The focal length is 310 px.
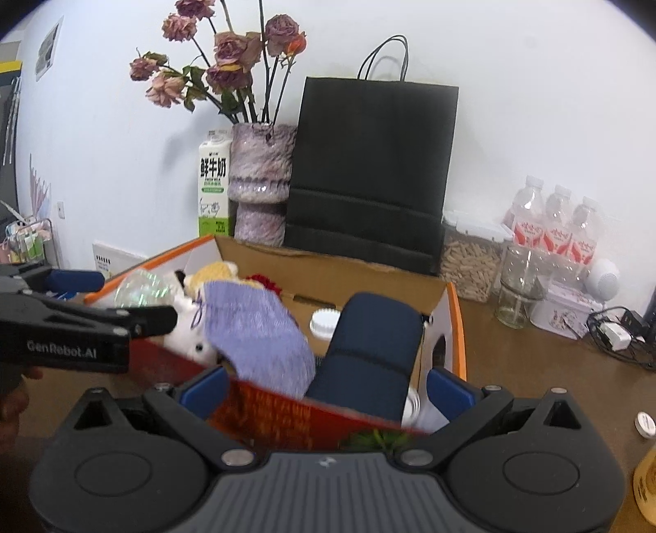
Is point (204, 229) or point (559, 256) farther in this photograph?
point (204, 229)

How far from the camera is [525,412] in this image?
75 millimetres

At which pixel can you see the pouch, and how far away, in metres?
(258,328), 0.275 metres

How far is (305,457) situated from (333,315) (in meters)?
0.302

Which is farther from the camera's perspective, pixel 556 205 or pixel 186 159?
pixel 186 159

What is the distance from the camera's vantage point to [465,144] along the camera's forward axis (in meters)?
0.465

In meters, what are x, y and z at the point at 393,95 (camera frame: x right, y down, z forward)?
(0.098, -0.304, 0.383)

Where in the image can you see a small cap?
(645, 424)

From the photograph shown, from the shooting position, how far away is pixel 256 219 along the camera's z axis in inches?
21.77

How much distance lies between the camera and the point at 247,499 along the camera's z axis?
0.043 m

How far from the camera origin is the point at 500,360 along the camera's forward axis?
33.2cm

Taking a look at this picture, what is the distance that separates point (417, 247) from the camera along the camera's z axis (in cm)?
46.1

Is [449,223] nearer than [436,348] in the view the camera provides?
No

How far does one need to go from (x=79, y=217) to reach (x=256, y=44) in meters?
1.210

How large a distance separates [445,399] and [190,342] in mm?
224

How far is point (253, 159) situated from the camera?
487mm

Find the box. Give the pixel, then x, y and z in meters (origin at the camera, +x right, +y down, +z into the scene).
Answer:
(457, 324), at (0.115, 0.025, 0.255)

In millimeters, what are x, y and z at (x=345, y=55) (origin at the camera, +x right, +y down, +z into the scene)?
(32, -471, 462)

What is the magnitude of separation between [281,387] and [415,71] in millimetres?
567

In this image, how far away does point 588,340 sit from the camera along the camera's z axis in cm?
38.5
